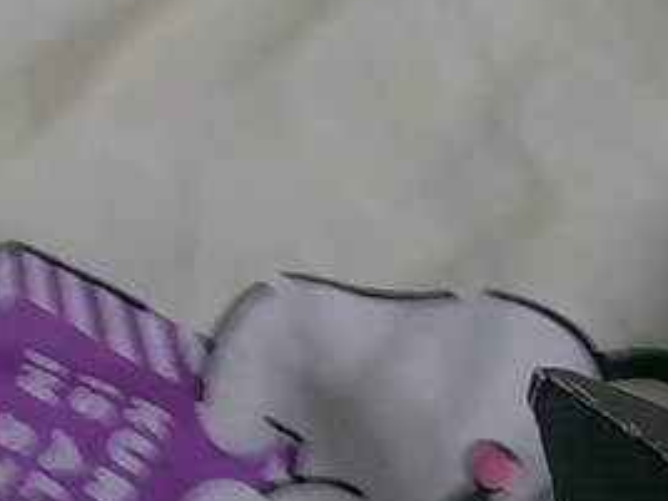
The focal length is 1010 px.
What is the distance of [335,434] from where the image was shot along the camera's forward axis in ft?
0.68

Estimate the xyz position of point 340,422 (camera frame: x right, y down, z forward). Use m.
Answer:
(0.001, 0.035, 0.207)

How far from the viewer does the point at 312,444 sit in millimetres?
210

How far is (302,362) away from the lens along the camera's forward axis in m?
0.21

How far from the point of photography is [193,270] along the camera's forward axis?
0.22 m

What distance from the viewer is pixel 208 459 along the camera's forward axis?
0.22 metres

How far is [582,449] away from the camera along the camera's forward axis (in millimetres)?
108

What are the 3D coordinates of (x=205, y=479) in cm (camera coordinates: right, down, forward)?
(-2.8, 5.0, 21.8)

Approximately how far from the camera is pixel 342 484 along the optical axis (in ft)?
0.68

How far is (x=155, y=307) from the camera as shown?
8.60 inches

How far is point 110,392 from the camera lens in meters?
0.22

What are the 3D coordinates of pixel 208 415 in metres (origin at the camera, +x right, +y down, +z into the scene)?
(-0.027, 0.035, 0.217)
